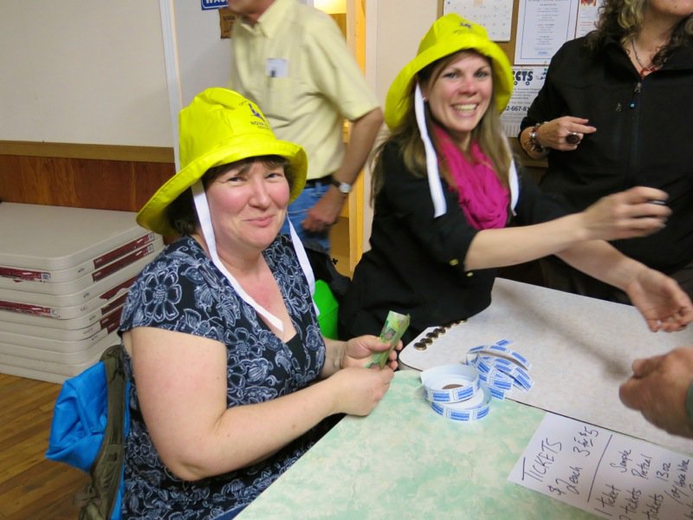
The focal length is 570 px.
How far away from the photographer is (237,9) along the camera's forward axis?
1.81 meters

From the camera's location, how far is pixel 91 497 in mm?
1066

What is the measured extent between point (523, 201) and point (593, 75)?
55 cm

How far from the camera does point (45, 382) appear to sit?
2605 millimetres

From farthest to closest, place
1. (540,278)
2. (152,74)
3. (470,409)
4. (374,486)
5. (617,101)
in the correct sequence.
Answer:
(152,74), (540,278), (617,101), (470,409), (374,486)

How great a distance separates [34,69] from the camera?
2.99m

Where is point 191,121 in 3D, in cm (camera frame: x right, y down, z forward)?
(-30, -27, 110)

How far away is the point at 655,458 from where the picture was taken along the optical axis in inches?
36.2

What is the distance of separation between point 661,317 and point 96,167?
113 inches

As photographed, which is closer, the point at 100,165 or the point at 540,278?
the point at 540,278

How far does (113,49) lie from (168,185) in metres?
2.19

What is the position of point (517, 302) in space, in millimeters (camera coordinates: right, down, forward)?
(452, 113, 1510)

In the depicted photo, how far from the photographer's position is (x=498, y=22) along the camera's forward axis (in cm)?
222

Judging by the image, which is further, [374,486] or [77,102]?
[77,102]

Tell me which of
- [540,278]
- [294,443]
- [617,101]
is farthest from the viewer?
[540,278]

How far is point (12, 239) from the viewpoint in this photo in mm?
2680

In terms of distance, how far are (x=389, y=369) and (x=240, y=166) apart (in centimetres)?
49

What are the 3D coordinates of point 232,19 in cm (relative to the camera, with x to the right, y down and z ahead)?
(-51, -107, 255)

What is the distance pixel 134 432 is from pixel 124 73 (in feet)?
7.46

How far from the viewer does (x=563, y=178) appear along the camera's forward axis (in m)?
1.89

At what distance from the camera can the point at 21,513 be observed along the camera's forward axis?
5.99ft

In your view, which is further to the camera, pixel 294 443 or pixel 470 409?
pixel 294 443

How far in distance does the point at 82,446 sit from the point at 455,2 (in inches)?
80.8
